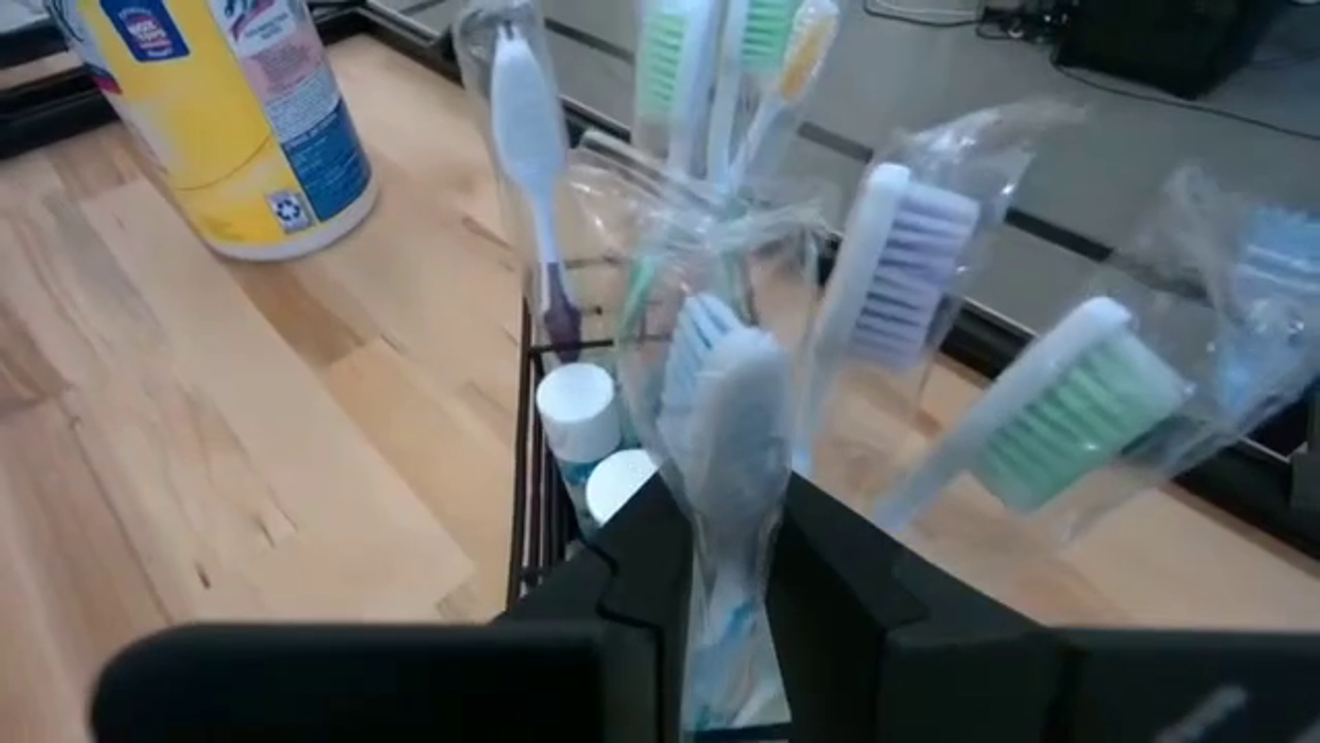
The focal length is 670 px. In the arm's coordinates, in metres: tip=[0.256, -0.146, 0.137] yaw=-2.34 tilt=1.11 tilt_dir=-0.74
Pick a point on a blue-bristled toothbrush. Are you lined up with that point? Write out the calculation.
Blue-bristled toothbrush: at (910, 230)
Where the gripper would land, going straight down: (725, 488)
Error right in the image ≈ 0.026 m
Error up in the image ≈ 0.015 m
Image right, in the arm's axes = (cos(yaw), sin(yaw)) = (cos(-2.34), sin(-2.34)) = (-0.696, -0.718)
Image up, in the arm's axes = (-sin(yaw), cos(yaw)) = (0.718, -0.696)
Move = error right · image right + error up · image up = 0.026 · (-0.696, -0.718) + 0.015 · (0.718, -0.696) = (-0.007, -0.029) m
New position = tip + move = (0.256, -0.146) + (-0.007, -0.029) = (0.249, -0.175) m
Distance to move = √((-0.007)² + (-0.029)²) = 0.030 m
Lined up (within 0.02 m)? 0.030 ≥ 0.02, so no
